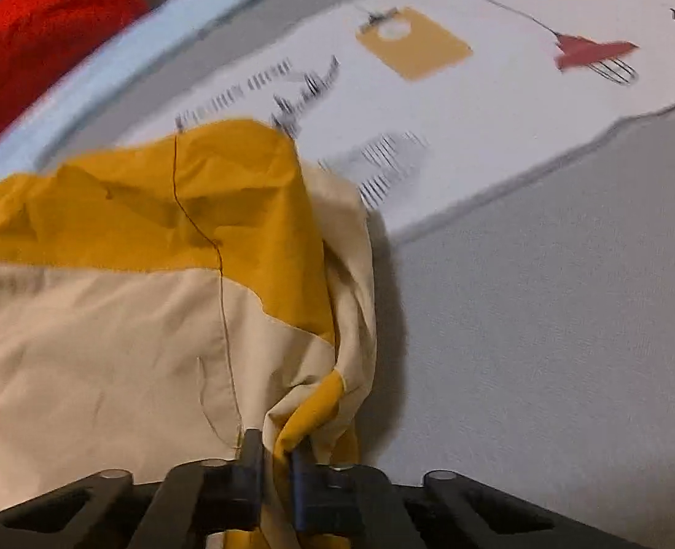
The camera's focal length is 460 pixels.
point 472,209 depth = 22.5 cm
true distance point 441,296 to point 472,209 = 5.2 cm
sensor-to-point 99,75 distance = 56.3 cm
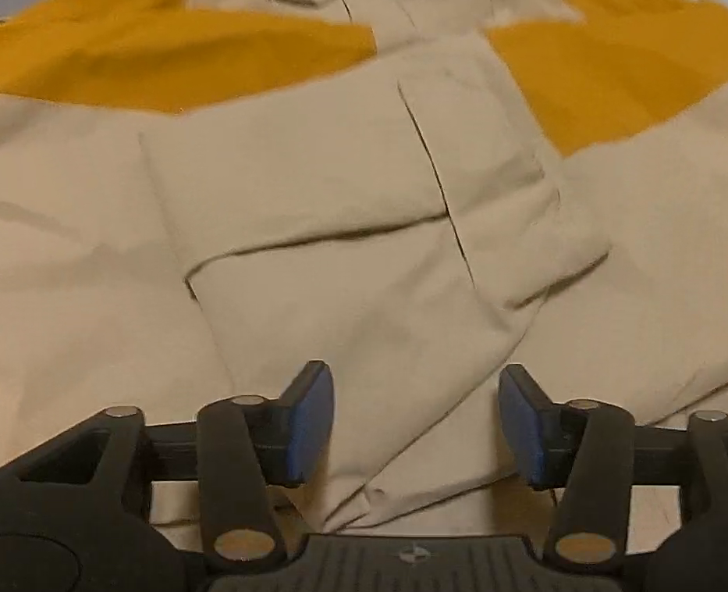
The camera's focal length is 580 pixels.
point 207,9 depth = 25.7 cm
true distance point 179,220 to point 535,38 = 20.2 cm
sensor-to-point 233,295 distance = 19.1 cm
